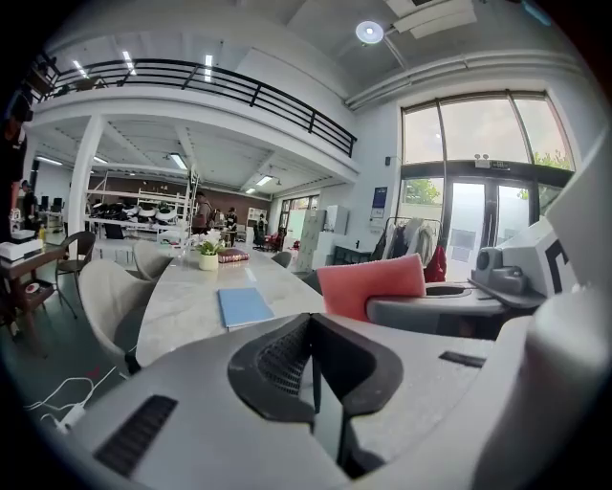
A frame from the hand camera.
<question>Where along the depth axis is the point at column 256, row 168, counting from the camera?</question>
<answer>Somewhere near 404.4 centimetres.</answer>
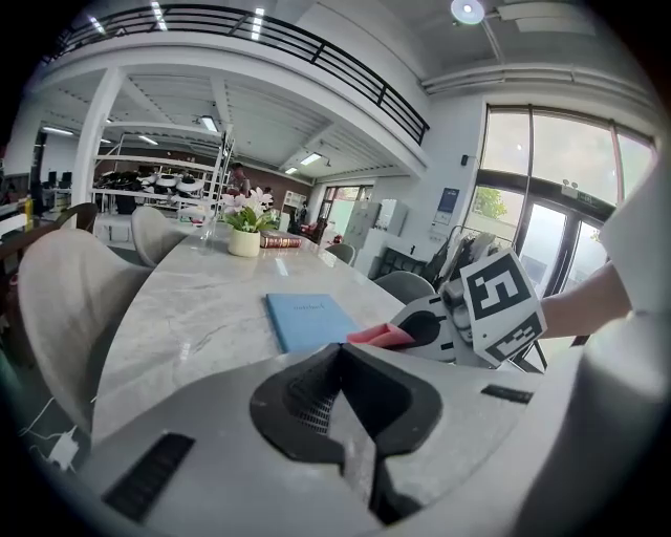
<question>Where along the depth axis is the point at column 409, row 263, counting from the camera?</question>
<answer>Somewhere near 288.0 centimetres.</answer>
